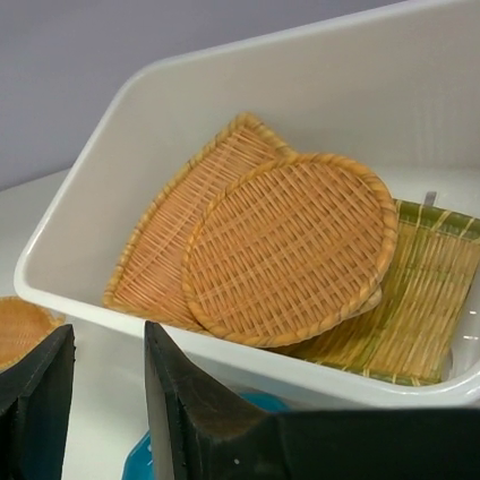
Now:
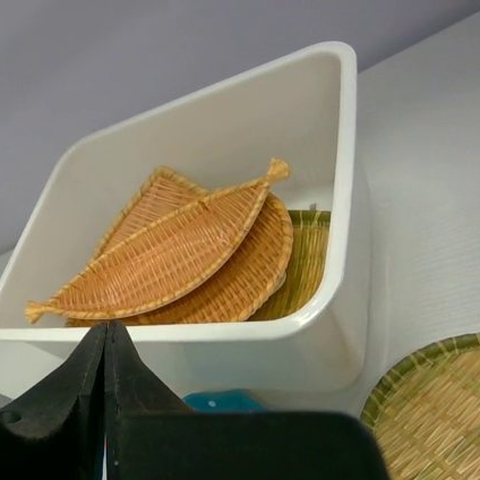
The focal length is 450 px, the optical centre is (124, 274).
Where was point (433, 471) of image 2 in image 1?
out of view
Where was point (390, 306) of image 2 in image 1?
out of view
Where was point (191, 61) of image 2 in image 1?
out of view
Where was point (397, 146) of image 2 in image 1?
out of view
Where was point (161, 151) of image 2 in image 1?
[250, 94]
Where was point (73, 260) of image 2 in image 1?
[122, 211]
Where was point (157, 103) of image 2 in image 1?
[250, 29]
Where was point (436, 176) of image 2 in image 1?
out of view
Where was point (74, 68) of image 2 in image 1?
out of view
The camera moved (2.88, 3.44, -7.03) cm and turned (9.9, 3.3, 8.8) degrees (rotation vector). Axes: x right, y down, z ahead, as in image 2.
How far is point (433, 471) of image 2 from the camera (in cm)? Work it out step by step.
Match in image 1: out of view, so can't triangulate
Estimated depth ≈ 29.3 cm
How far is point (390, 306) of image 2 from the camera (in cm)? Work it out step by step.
Match in image 1: out of view, so can't triangulate
Estimated depth ≈ 38.2 cm
